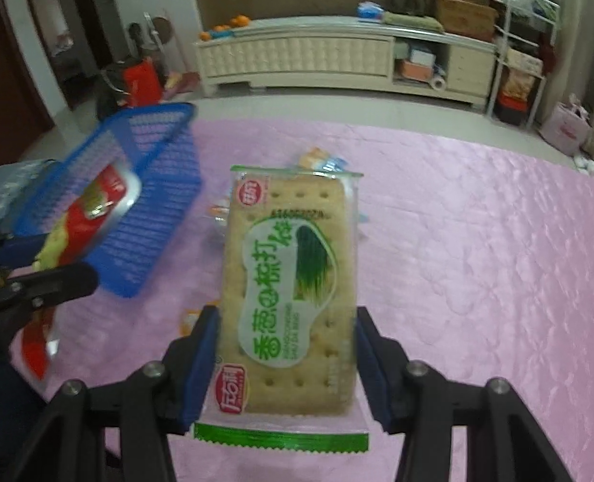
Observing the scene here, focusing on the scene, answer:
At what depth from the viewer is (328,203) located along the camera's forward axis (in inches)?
5.05

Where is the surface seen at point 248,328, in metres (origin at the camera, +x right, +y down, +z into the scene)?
(-0.018, 0.033, 0.106)

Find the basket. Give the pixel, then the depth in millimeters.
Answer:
(153, 184), 279 millimeters

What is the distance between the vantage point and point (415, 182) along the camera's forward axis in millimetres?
388

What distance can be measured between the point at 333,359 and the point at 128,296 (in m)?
0.276

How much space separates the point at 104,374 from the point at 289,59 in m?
1.626

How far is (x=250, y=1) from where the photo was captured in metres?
1.393

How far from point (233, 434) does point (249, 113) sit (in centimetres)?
155.1

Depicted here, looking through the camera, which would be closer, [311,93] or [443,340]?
[443,340]

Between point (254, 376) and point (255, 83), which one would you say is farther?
point (255, 83)

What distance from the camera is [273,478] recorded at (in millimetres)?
188

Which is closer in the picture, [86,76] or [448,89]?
[448,89]

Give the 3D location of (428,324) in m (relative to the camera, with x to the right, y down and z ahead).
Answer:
(0.131, 0.084, 0.266)

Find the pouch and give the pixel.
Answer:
[90,212]

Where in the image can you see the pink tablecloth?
(499,246)

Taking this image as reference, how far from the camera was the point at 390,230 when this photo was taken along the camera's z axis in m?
0.342

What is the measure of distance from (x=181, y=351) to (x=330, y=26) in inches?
62.90

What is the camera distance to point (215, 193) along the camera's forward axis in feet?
1.346

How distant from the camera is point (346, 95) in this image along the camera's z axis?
1.466 metres

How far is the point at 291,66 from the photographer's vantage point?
4.697 feet

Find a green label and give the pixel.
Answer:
(291, 289)
